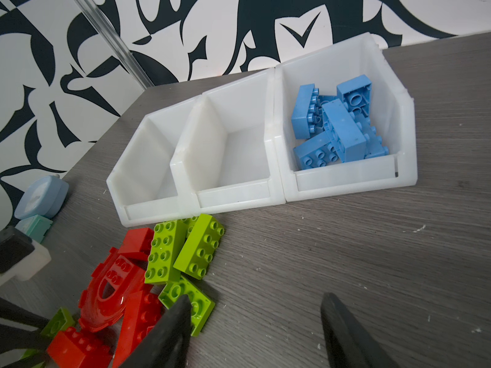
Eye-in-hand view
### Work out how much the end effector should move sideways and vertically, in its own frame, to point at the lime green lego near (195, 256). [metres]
Move 0.066 m left and 0.080 m down.

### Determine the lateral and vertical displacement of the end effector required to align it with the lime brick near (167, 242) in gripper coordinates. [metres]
The gripper should go 0.099 m left and 0.070 m down.

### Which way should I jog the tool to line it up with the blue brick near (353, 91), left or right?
Pretty sure it's right.

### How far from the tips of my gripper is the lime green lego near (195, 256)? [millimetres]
Distance is 150 mm.

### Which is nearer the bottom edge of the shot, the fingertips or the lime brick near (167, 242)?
The fingertips are nearer the bottom of the shot than the lime brick near (167, 242).

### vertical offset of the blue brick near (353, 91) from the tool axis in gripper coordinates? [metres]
Shift 0.072 m up.

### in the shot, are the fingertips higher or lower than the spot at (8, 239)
The fingertips are lower in the shot.

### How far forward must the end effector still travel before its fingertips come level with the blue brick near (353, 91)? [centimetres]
Close to 19.0 cm.

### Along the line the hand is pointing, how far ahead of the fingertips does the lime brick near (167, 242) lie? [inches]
4.7 in along the approach axis.

